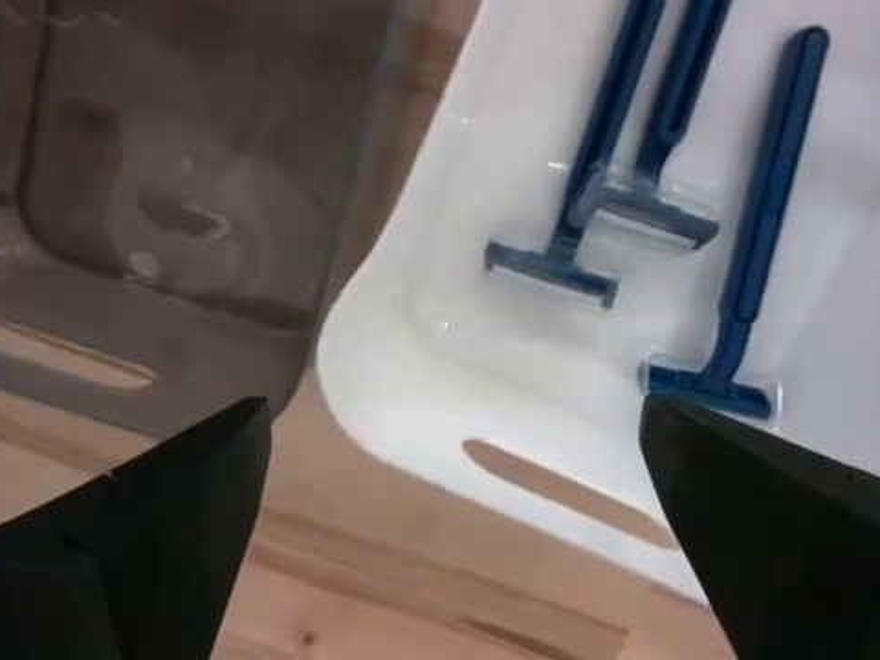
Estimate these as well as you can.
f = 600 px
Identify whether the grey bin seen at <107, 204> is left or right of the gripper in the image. left
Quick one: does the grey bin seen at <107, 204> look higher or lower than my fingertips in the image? higher
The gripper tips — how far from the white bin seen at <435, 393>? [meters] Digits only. 0.095
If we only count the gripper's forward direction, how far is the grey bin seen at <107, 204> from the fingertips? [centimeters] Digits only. 11.3
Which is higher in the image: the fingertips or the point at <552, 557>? the fingertips
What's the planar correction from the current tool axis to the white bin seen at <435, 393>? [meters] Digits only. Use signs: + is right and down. -0.004, 0.036
